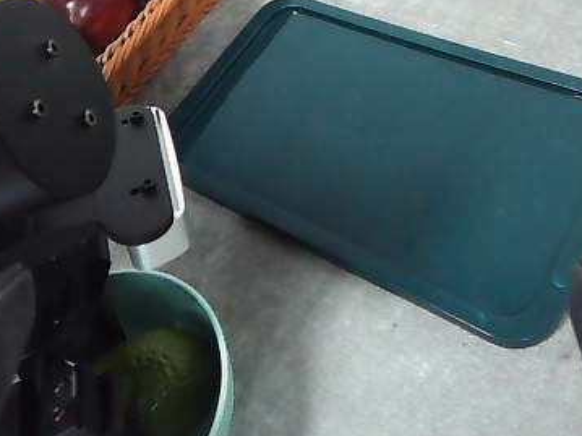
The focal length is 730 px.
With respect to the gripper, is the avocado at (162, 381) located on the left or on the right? Confirmed: left.
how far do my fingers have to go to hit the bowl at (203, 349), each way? That's 5 cm to the left, 15 cm down and 17 cm forward.
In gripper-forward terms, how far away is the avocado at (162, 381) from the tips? The avocado at (162, 381) is 15 cm ahead.
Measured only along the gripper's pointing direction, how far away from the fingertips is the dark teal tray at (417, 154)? About 28 cm, forward only.
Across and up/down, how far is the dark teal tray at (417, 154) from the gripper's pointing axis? To line the gripper up with the dark teal tray at (417, 154) in its own frame, it should move 7 cm to the right and 10 cm down.
